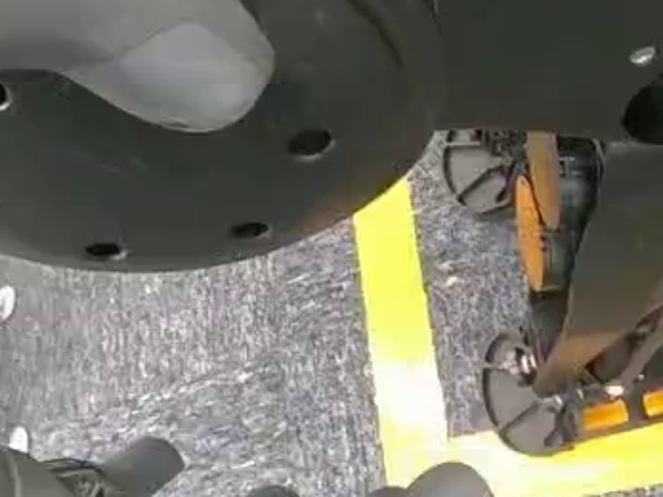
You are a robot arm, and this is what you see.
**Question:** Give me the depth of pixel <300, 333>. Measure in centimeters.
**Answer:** 62.5

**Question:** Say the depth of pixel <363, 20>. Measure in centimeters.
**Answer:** 11.3

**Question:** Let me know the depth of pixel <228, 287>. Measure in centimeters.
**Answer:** 67.6

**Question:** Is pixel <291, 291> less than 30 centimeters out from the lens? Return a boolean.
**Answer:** False

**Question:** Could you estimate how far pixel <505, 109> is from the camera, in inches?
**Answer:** 7.6

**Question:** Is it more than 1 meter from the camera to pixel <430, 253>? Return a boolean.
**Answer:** False

